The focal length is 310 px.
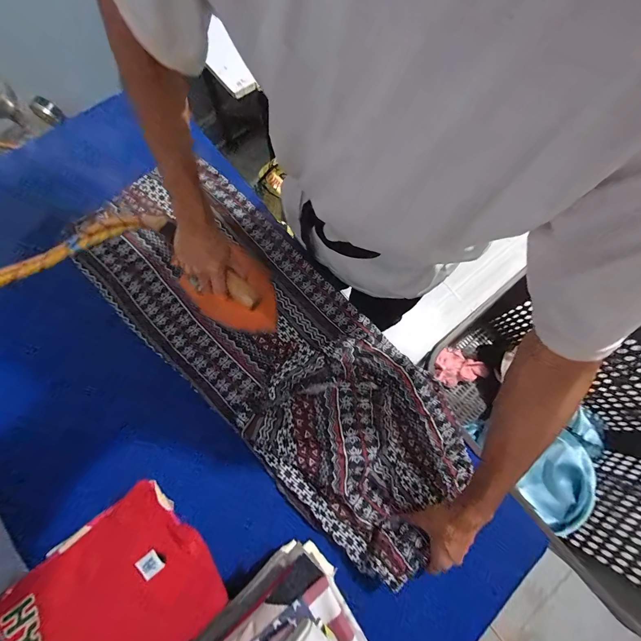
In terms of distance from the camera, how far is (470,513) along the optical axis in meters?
0.395

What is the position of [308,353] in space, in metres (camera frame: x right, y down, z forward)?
(-0.021, 0.058, 0.532)

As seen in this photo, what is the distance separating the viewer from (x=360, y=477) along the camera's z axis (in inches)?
18.45

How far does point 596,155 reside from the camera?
0.176 meters

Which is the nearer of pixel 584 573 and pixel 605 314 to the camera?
pixel 605 314

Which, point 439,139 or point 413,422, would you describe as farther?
point 413,422

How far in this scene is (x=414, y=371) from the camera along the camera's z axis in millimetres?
525

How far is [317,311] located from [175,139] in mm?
335

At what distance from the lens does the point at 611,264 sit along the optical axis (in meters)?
0.220

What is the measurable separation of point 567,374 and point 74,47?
130.3cm

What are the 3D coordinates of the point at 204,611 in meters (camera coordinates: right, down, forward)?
(-0.154, 0.384, 0.404)

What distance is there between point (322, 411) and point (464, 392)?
55.9cm

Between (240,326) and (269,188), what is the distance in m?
0.690

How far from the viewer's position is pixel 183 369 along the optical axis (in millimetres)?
534

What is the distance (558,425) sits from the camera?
0.327 metres

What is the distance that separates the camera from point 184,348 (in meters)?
0.546

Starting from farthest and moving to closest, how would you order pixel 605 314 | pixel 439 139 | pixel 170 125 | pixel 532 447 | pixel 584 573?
pixel 584 573 > pixel 170 125 > pixel 532 447 > pixel 605 314 > pixel 439 139

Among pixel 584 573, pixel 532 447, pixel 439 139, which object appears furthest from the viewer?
pixel 584 573

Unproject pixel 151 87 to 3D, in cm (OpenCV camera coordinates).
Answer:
(-20.1, -27.7, 36.3)

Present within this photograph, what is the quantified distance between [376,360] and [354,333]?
63mm

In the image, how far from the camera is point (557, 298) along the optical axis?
27.2 centimetres

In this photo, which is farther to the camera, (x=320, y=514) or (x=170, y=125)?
(x=320, y=514)

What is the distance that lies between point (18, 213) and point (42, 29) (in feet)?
1.577
